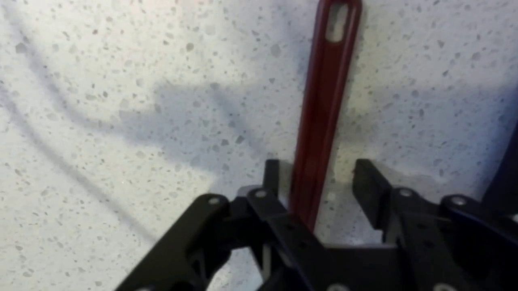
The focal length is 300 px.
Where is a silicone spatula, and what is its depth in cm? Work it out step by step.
Location: (323, 113)
Opposite edges: (302, 109), (338, 116)
Apparent size = √((338 − 302)² + (116 − 109)²) = 37 px
Actual size ≈ 1.9 cm
Distance = focal length × actual size / apparent size = 300 × 1.9 / 37 = 15.4 cm
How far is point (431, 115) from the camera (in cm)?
15.8
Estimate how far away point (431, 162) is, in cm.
16.8
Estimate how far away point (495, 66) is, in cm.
14.9
